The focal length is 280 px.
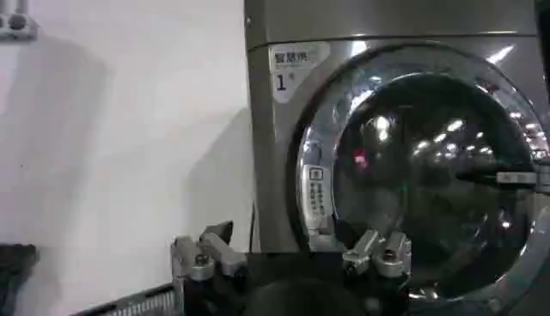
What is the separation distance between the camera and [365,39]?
1.997ft

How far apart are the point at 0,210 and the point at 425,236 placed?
5.541 feet

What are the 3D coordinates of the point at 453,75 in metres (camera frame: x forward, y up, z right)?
(0.599, 0.182, 0.378)

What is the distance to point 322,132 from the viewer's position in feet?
1.793

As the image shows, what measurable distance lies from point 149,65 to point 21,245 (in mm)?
964

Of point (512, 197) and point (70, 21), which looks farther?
point (70, 21)

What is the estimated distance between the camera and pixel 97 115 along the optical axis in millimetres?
1339

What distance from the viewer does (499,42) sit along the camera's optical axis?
638 millimetres

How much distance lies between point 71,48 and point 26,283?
1.097m

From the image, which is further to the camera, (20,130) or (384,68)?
(20,130)

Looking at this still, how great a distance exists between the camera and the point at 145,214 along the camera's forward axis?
1.293 meters

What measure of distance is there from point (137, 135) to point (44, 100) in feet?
1.561

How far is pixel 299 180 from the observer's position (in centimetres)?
53.4

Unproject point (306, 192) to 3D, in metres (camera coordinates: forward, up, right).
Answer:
(0.530, -0.058, 0.057)

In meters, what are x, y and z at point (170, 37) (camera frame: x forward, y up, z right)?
(1.408, 0.621, -0.525)

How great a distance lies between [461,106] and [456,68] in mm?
85

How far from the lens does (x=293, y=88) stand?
1.932ft

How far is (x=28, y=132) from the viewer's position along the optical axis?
1313 millimetres

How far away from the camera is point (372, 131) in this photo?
2.025ft

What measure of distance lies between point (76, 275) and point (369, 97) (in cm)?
141.5

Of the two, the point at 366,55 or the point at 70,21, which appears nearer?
the point at 366,55
